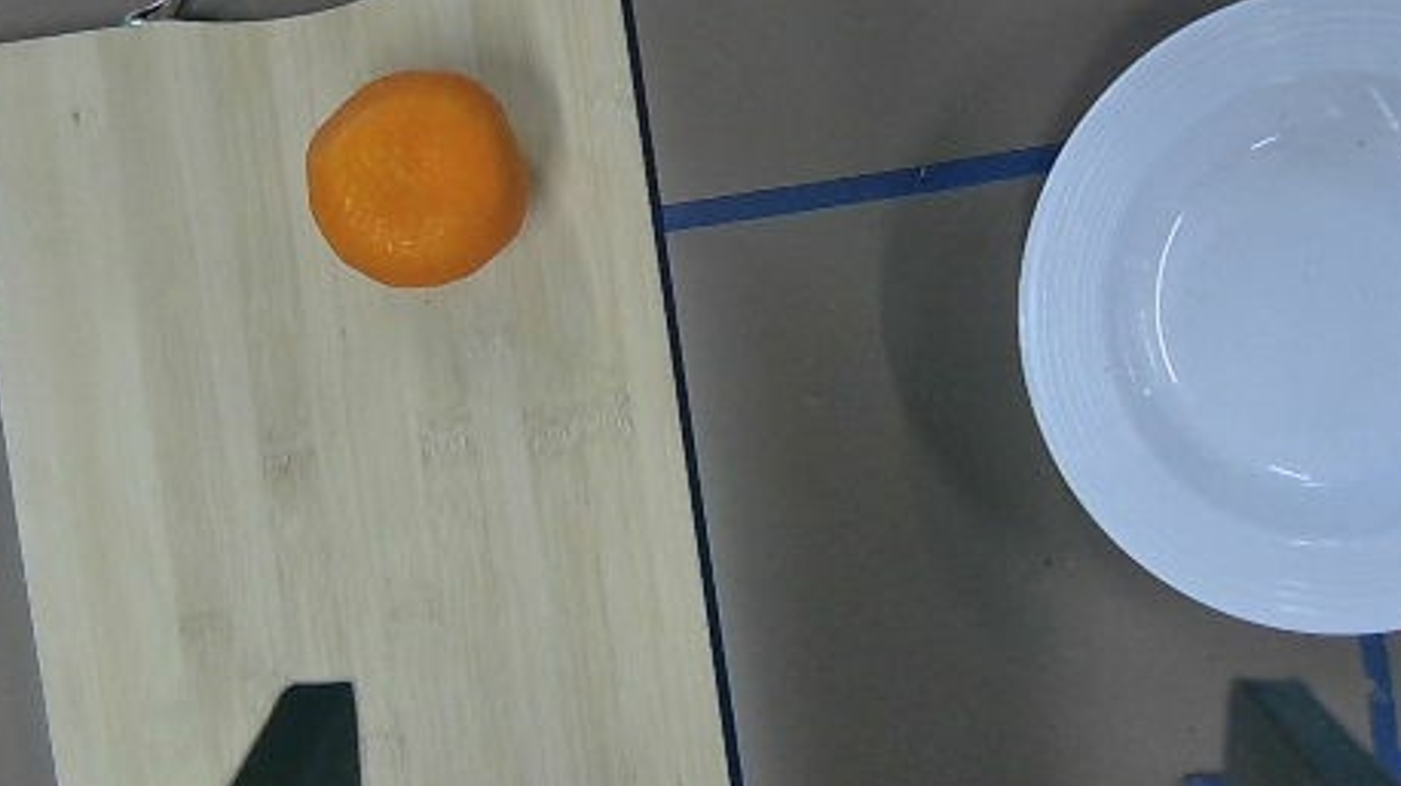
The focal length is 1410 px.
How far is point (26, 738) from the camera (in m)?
0.53
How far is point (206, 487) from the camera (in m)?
0.52
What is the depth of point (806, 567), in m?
0.52
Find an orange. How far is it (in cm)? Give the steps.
Position in the image: (417, 175)
Opposite edges: (318, 229), (512, 131)
Span in pixels = √((512 - 318)² + (229 - 131)²) = 217 px
Physical span ≈ 7.0 cm
Distance = focal length × physical span / span in pixels = 1410 × 7.0 / 217 = 45.5 cm
